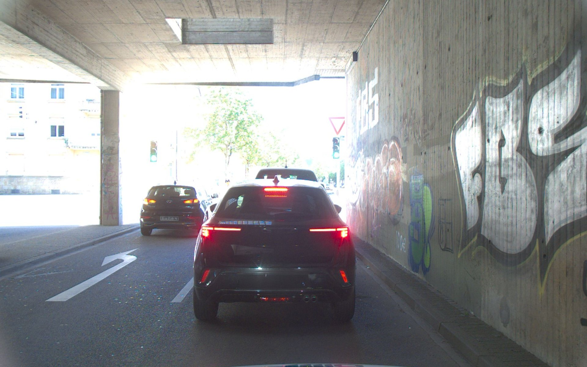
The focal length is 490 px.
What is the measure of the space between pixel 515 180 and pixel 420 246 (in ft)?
10.4

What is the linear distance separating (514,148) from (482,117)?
0.81 m

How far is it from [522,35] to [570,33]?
0.79 m

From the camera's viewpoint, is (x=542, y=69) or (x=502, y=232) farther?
(x=502, y=232)

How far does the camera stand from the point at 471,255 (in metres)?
5.66

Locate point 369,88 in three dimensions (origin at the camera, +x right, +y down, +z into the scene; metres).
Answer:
(1.72, -2.11, 11.96)

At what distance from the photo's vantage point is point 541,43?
13.8 ft

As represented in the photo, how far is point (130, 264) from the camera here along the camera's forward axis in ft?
29.4

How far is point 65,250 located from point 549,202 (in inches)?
362

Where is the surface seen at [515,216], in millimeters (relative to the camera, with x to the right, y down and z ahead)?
(2033, 321, 4623)

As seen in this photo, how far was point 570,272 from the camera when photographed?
12.4 feet

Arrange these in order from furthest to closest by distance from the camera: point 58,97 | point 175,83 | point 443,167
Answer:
point 58,97 → point 175,83 → point 443,167

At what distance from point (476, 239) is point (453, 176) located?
1.02m

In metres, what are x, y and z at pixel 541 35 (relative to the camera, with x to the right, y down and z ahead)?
(2.07, -1.18, 4.22)

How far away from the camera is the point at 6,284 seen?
714 centimetres

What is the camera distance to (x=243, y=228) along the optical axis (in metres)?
5.02

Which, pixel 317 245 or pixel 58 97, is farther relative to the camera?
pixel 58 97

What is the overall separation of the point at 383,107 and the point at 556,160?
21.5 feet

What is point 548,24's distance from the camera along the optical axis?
4.10m

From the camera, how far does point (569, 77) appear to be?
149 inches

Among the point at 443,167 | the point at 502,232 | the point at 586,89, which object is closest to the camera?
the point at 586,89

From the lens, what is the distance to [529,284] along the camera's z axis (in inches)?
172

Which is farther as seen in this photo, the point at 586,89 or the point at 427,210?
the point at 427,210
